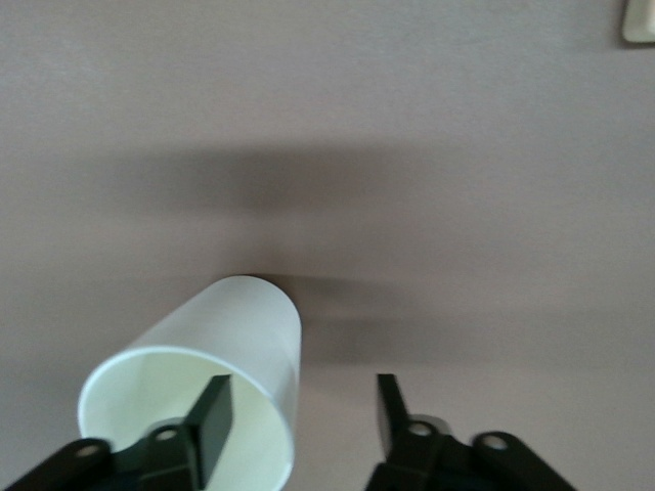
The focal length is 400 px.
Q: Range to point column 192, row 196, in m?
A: 0.188 metres
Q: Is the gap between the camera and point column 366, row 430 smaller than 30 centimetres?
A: Yes
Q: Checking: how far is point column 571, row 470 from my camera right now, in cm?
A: 22.2 centimetres
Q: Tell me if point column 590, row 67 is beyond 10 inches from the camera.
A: No
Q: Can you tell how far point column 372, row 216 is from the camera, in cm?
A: 18.5 centimetres
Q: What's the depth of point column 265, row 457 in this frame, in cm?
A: 15.4 centimetres
